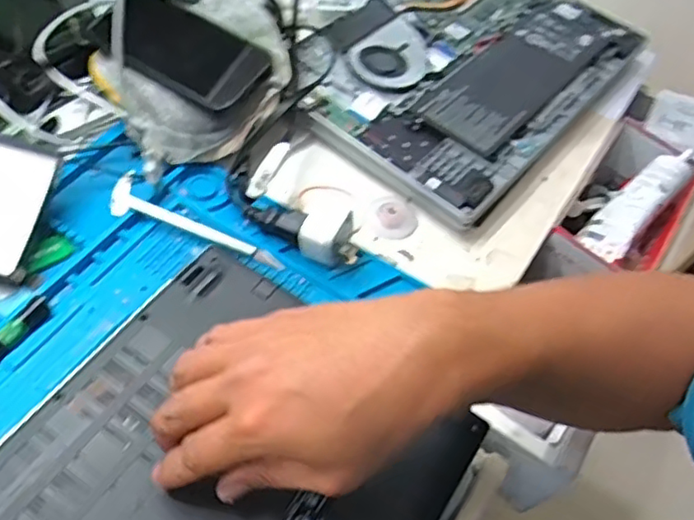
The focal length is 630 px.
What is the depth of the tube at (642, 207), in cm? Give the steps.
Opposite edges: (688, 151), (598, 258)
Actual size ~ 12.7 cm
Apparent size = sqrt((688 - 598)**2 + (258 - 151)**2) = 140 px
Distance from the camera = focal length * actual size / apparent size = 630 * 12.7 / 140 = 57.1 cm
